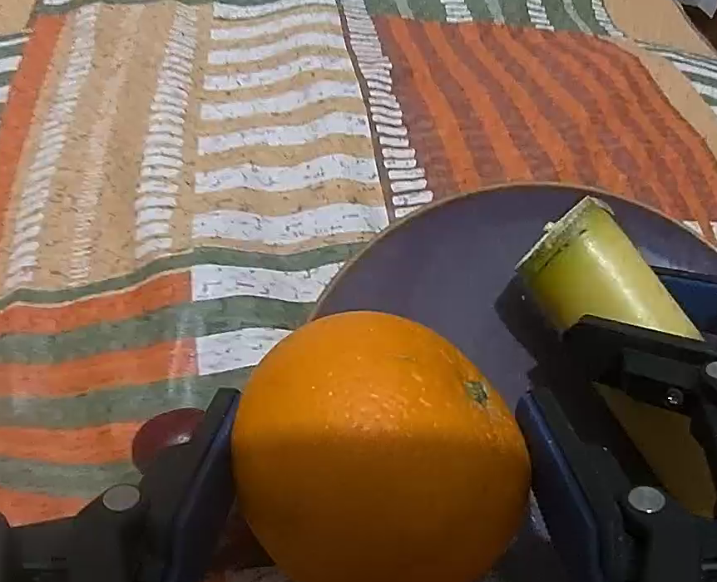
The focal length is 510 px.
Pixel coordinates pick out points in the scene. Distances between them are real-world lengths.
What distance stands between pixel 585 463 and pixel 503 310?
90 mm

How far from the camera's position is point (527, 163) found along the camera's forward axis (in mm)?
211

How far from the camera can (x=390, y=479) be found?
0.255 ft

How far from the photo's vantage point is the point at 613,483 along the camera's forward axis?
7.6cm

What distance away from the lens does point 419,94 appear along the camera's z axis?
0.233 metres

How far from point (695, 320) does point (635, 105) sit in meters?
0.162

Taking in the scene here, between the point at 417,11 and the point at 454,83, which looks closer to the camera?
the point at 454,83

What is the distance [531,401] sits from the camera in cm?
10.5

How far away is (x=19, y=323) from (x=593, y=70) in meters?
0.314

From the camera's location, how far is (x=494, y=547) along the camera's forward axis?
85mm

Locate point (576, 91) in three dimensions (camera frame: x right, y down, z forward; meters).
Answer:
(0.118, -0.108, 0.244)

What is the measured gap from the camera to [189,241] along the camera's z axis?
172 millimetres

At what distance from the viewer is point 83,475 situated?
0.453 ft

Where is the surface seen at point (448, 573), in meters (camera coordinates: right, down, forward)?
(0.016, 0.051, 0.081)

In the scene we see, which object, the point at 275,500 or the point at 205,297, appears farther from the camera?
the point at 205,297

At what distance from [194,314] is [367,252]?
60 mm

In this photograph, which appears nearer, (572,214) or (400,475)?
(400,475)
